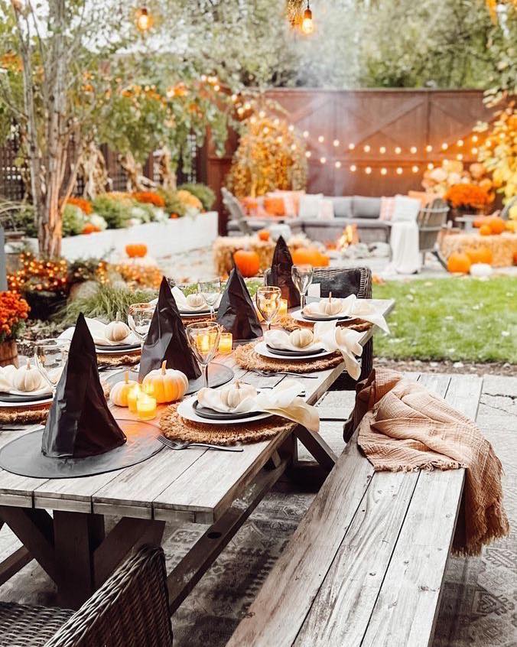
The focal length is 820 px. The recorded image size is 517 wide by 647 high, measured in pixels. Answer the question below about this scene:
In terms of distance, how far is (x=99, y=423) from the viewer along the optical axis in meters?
2.07

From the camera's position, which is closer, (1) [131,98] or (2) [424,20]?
(1) [131,98]

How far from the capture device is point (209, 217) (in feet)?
44.3

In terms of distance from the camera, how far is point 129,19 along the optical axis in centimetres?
758

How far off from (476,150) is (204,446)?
12335mm

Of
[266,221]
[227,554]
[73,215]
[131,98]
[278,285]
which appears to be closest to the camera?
[227,554]

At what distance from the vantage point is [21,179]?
1022cm

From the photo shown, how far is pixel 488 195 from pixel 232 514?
11077 mm

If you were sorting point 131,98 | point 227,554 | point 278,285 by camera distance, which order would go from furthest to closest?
point 131,98 > point 278,285 > point 227,554

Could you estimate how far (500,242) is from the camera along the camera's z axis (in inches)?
411

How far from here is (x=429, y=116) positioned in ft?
45.5

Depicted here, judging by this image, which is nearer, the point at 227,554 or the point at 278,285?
the point at 227,554

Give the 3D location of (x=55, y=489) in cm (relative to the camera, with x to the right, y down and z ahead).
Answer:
(-45, 37, 184)

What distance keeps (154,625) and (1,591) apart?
1.44 metres

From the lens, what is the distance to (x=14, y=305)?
489 cm

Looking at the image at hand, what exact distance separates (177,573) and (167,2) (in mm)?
6938

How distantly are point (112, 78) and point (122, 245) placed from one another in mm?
3300

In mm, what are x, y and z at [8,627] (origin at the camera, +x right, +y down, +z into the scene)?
(-570, 694, 1877)

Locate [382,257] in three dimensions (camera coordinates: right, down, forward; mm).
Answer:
(1774, -944, 11734)

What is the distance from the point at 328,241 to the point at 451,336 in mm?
6241

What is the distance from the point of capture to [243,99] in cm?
1462

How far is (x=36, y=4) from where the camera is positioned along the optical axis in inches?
278

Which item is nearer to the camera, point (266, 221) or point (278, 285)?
point (278, 285)
